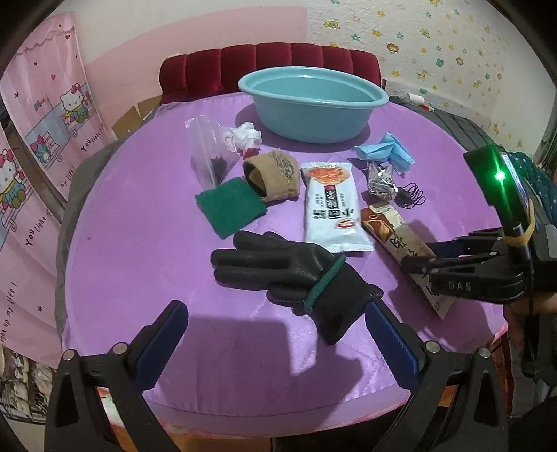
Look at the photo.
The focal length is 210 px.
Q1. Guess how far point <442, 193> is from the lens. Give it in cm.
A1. 26 cm.

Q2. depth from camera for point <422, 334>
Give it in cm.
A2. 16 cm.

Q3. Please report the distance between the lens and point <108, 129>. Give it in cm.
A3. 101 cm.

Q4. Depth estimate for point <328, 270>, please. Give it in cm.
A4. 15 cm.

